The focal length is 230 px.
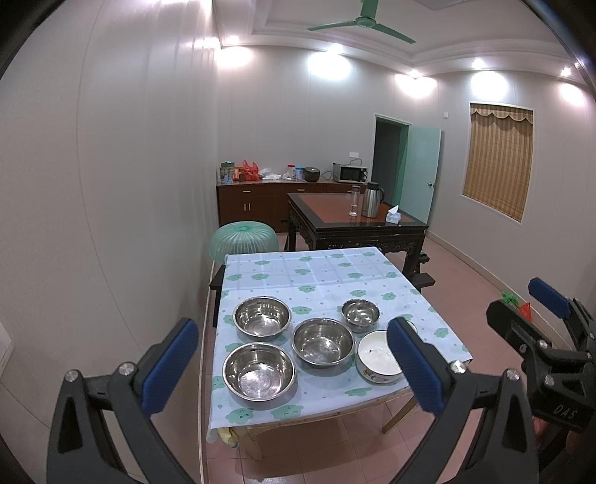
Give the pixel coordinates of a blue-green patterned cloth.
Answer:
(317, 271)

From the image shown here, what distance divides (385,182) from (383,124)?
1185mm

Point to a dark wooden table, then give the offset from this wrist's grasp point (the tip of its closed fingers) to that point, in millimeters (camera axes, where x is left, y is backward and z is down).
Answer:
(354, 220), offset (-448, -1432, -279)

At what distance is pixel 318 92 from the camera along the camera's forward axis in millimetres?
2909

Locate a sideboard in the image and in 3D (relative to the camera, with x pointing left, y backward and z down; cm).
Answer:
(260, 197), at (43.2, -311.1, -80.8)

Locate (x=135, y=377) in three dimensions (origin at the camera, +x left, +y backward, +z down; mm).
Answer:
(60, -63, 47)

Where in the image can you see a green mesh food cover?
[244, 240]

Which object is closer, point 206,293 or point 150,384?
point 150,384

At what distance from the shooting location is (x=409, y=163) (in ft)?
11.937

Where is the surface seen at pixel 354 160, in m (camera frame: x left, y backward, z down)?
(-1.070, -3.511, -1.587)

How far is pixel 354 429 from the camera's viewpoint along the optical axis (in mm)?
969

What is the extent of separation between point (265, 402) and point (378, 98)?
433.8 centimetres

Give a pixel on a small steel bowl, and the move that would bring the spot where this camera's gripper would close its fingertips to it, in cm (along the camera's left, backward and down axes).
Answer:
[360,315], offset (-22.8, -58.0, 16.5)

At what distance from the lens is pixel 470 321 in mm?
1666

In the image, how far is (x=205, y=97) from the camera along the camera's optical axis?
1663 millimetres

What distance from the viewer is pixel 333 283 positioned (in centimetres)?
91.9

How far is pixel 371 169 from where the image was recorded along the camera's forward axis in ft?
11.939

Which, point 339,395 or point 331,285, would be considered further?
point 331,285

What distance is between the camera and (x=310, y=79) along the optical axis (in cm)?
279.3

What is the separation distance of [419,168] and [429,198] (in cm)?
59.8

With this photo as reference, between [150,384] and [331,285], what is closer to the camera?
[150,384]

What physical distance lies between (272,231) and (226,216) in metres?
1.518
